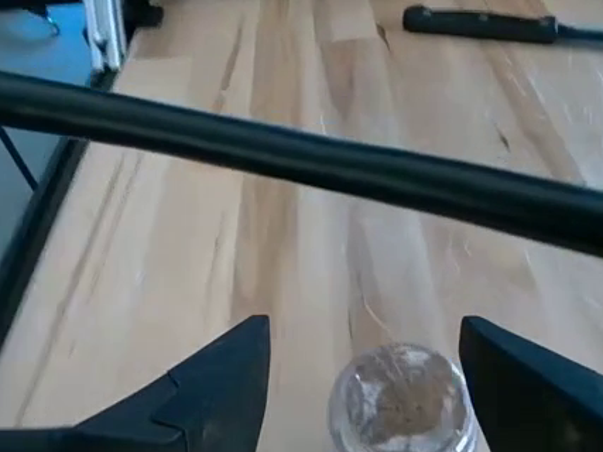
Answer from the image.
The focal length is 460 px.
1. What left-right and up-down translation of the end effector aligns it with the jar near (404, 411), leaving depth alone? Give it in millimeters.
right 9, down 18
